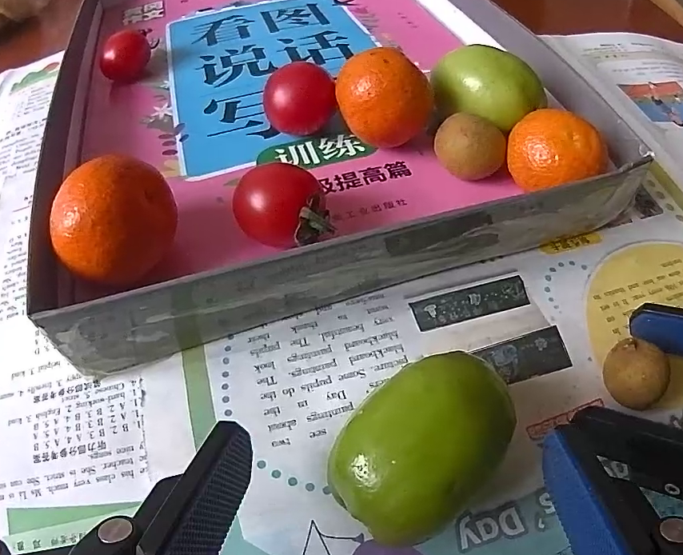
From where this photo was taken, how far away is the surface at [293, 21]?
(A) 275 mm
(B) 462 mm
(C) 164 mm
(A) 275 mm
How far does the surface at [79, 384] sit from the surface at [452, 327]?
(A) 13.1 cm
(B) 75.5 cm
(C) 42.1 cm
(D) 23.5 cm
(A) 13.1 cm
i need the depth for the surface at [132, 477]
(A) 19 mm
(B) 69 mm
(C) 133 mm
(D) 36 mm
(C) 133 mm
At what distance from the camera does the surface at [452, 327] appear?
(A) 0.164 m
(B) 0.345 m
(A) 0.164 m
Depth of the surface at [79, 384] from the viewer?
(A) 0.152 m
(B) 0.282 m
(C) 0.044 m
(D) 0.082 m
(A) 0.152 m
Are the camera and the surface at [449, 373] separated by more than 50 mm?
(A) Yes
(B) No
(A) Yes
